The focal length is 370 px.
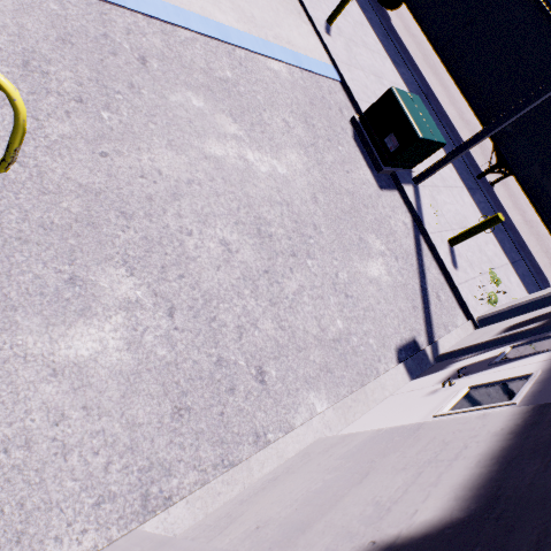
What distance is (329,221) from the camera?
6264 millimetres

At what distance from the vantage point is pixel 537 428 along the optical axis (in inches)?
88.8

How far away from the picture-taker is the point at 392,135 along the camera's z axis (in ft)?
25.5

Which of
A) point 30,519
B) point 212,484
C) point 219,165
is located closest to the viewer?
point 30,519

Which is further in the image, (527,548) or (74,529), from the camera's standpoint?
(74,529)

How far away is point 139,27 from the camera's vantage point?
18.0ft

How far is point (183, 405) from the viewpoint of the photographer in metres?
3.62

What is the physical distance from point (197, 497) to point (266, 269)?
266cm

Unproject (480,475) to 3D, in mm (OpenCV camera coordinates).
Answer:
(1103, 1073, 2015)

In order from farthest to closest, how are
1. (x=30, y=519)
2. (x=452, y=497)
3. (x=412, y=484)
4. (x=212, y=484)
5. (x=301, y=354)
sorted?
(x=301, y=354), (x=212, y=484), (x=30, y=519), (x=412, y=484), (x=452, y=497)

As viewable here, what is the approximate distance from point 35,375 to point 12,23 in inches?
161

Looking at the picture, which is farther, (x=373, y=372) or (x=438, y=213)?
(x=438, y=213)

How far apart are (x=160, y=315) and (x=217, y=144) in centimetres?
287

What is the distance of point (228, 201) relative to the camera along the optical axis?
16.6ft

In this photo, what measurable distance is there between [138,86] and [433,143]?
605 cm

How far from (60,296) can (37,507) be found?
1619 millimetres

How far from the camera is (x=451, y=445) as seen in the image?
2544mm

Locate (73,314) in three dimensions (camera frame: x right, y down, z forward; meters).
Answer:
(-1.82, 0.35, 3.37)

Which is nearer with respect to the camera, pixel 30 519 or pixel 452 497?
pixel 452 497

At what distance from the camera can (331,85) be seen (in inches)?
340

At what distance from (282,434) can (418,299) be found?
4.01 m

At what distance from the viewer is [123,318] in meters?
3.62

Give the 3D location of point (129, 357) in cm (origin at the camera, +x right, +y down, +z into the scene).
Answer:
(-136, 76, 351)
